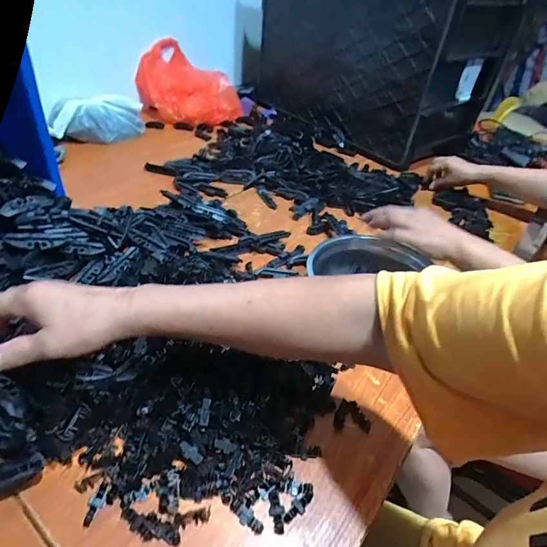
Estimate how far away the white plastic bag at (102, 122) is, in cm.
92.7
